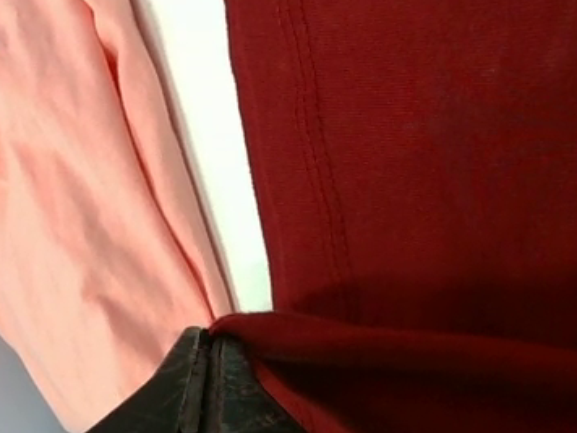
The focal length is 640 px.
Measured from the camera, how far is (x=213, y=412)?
0.305 feet

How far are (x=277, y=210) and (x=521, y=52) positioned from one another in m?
0.08

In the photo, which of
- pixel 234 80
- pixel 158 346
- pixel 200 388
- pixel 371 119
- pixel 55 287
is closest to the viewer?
pixel 200 388

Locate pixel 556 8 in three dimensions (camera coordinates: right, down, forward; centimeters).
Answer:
(4.5, -3.4, 11.2)

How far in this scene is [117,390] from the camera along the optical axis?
8.60 inches

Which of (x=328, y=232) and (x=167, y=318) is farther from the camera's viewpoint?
(x=167, y=318)

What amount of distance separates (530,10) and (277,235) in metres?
0.09

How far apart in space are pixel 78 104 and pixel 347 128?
0.354ft

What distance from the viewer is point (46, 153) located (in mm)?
228

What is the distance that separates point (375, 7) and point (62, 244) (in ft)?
0.46

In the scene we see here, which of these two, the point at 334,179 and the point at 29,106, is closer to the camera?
the point at 334,179

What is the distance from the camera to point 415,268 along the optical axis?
0.475ft

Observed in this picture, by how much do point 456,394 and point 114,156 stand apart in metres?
0.14

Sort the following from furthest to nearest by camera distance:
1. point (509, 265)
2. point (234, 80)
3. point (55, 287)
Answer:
point (55, 287) > point (234, 80) > point (509, 265)

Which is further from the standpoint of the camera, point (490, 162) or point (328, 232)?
point (328, 232)

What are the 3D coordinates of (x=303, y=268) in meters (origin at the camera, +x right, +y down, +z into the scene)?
(0.004, 0.014, 0.175)

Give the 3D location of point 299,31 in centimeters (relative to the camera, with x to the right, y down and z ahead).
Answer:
(0.2, -4.5, 16.1)

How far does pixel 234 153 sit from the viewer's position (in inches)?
7.73

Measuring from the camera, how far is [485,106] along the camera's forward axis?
0.409 ft

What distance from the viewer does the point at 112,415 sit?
3.58 inches

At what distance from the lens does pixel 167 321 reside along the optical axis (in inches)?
8.55

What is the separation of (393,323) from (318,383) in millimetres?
24

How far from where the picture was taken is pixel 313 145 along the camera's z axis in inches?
6.46
